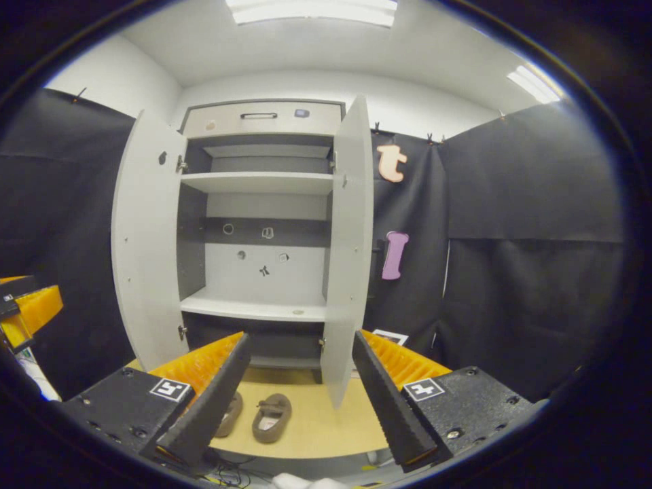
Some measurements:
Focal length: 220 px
(1) Camera distance of the point at [381, 367]?
Solution: ~0.097 m
(2) How far is the point at [183, 316] from where the picture was taken?
Solution: ~0.540 m
(3) From the camera, how far is the point at [415, 320]?
Solution: ~1.229 m
(4) Say which is nearer to the lens: the point at [242, 348] or the point at [128, 333].
Solution: the point at [242, 348]
